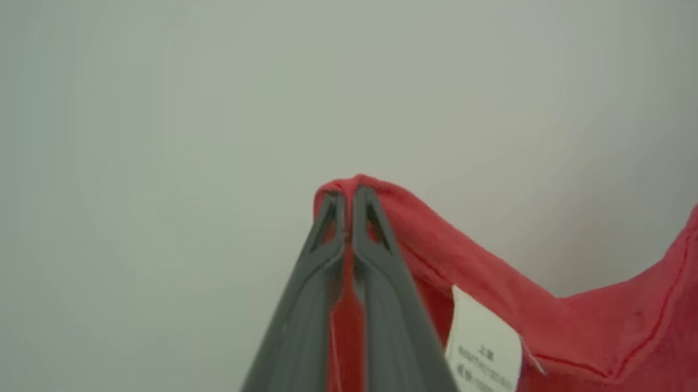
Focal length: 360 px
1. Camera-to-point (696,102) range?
Roughly 39.4 centimeters.
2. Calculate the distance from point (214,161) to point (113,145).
Roughly 6.4 centimeters.
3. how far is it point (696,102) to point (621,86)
Roughly 13.5 centimeters.
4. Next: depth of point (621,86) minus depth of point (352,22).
Roughly 7.8 centimeters.
